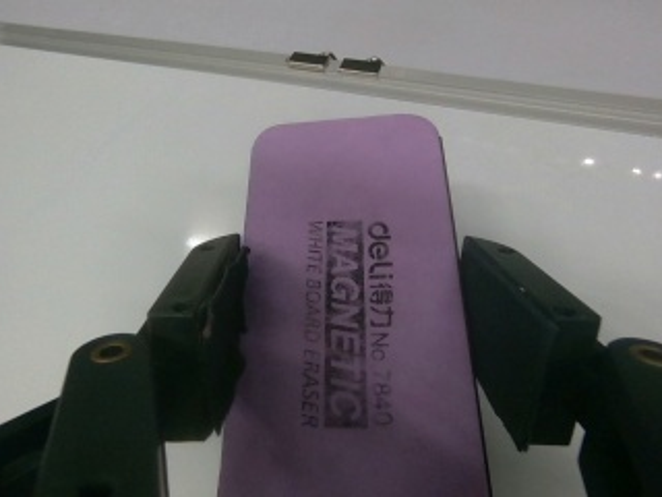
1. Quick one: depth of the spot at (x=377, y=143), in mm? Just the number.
101
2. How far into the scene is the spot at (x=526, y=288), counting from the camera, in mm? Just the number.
74
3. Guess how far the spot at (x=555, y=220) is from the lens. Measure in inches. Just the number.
6.2
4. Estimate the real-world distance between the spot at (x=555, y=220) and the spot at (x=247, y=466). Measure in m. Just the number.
0.131
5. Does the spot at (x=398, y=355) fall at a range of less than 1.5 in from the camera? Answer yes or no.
No.
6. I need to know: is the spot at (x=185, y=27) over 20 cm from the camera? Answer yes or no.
Yes.
